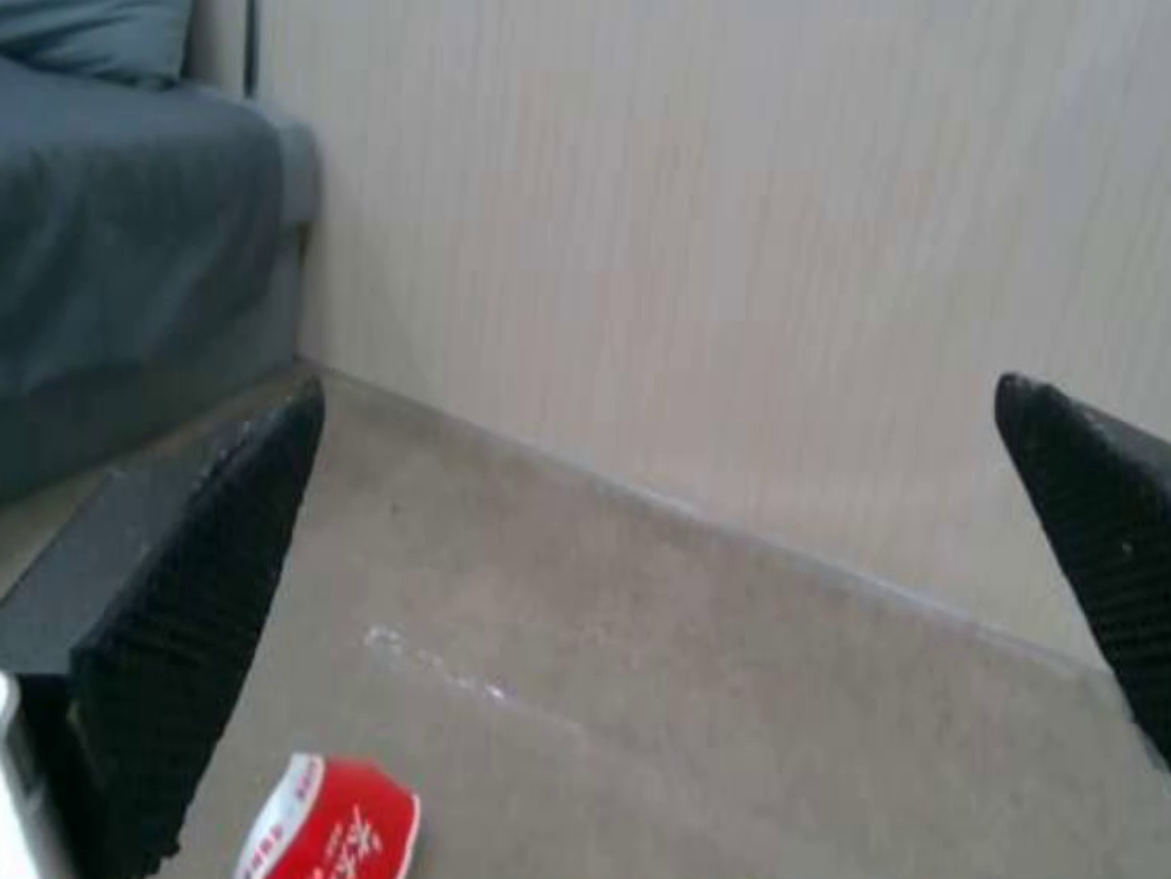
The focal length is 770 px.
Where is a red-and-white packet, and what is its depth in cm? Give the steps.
Position in the image: (327, 842)
Edge pixels: (244, 843), (406, 877)
Apparent size = √((406 - 244)² + (877 - 843)²) = 166 px
True size ≈ 11.0 cm
Distance from the camera = focal length · true size / apparent size = 770 · 11.0 / 166 = 51.0 cm
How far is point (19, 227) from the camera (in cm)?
67.7
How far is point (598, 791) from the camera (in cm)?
64.8
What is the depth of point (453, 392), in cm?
114.2
